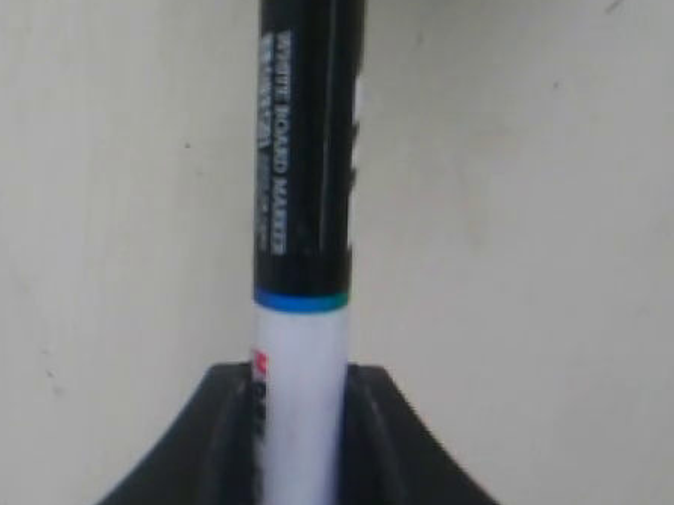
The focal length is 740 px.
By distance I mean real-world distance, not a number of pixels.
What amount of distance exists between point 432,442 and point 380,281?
0.071m

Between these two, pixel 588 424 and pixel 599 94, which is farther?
pixel 588 424

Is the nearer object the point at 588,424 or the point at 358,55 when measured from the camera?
the point at 358,55

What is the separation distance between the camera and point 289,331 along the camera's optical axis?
0.335 ft

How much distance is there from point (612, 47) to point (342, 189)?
7.2cm

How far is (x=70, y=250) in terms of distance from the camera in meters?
0.173

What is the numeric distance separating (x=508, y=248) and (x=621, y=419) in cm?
4.5

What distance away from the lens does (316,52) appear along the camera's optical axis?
9.2cm

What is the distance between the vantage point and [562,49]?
143 millimetres

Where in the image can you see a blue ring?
[299,300]

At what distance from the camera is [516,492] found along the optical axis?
174 mm

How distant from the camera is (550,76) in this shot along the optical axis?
0.144 m

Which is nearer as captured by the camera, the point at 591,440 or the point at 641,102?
the point at 641,102

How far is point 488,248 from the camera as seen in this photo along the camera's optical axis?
15.7 cm

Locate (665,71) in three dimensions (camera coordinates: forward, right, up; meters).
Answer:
(0.141, 0.061, 0.034)

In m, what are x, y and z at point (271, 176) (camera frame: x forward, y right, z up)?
(0.098, -0.009, 0.010)

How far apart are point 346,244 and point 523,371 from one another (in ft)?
0.256

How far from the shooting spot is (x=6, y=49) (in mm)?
160
